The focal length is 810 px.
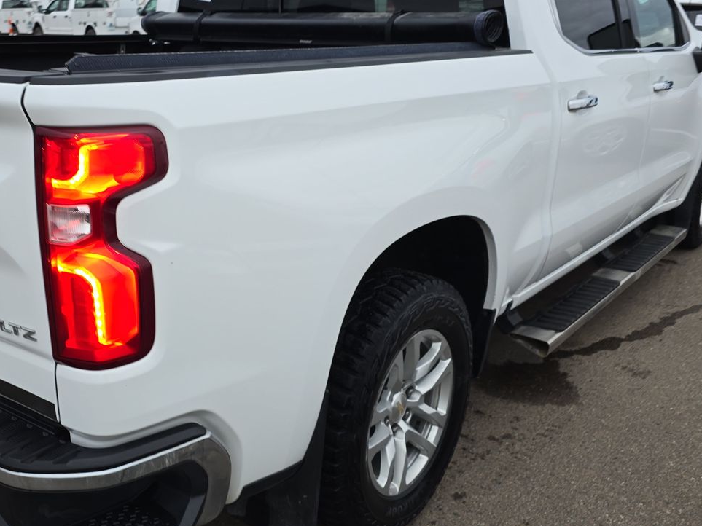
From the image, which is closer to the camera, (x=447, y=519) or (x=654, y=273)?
(x=447, y=519)

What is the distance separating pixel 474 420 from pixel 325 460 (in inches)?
55.1

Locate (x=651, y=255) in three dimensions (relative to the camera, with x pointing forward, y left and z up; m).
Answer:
(4.59, -1.62, 0.04)

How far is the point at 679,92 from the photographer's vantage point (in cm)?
444

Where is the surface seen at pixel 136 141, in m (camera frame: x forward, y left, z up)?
(1.54, 0.42, 0.24)

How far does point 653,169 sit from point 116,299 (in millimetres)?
3453

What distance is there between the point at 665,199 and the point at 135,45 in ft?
10.4

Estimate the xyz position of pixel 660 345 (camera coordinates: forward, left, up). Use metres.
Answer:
(4.36, -1.58, -0.43)

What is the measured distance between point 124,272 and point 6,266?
0.28 m

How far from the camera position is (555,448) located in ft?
10.9

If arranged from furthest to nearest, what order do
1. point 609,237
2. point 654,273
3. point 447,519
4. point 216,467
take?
1. point 654,273
2. point 609,237
3. point 447,519
4. point 216,467

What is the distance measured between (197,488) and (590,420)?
7.29 feet

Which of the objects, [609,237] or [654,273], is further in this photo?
[654,273]

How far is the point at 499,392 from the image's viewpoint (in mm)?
3814

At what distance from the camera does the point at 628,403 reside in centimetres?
373

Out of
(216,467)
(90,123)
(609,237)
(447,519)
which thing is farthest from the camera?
(609,237)

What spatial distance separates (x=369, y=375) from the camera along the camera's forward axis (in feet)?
7.39

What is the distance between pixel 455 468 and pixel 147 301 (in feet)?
6.14

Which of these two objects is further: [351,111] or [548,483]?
[548,483]

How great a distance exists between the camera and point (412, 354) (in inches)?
100

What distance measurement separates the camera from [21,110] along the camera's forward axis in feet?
4.92

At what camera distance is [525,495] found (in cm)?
299

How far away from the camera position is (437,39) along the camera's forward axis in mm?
3108
